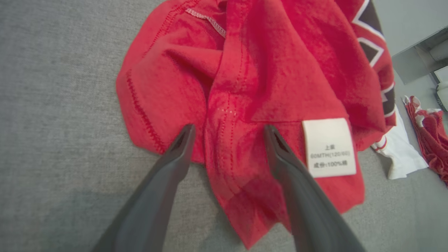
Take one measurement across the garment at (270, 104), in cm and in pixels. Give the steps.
True span ≈ 17.3 cm
Edges: (138, 146), (392, 66)
Span in pixels = √((392 − 138)² + (146 − 66)²) = 266 px
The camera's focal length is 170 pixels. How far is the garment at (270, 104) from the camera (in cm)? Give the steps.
Depth = focal length × true span / span in pixels = 170 × 17.3 / 266 = 11.1 cm
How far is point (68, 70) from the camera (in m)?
0.09
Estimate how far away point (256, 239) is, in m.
0.10
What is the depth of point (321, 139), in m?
0.10
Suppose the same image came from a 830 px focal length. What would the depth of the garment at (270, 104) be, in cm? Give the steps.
Depth = focal length × true span / span in pixels = 830 × 17.3 / 266 = 54.0 cm
